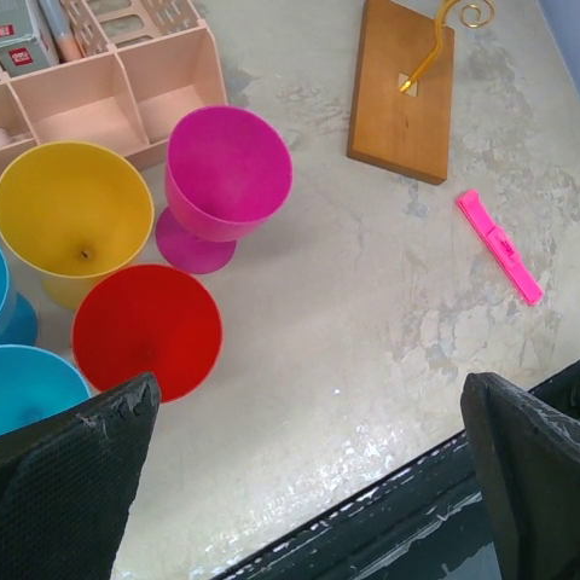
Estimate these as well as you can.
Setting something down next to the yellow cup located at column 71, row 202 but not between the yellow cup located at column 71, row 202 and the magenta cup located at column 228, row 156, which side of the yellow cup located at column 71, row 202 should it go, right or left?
left

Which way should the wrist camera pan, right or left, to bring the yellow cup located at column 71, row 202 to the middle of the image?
left

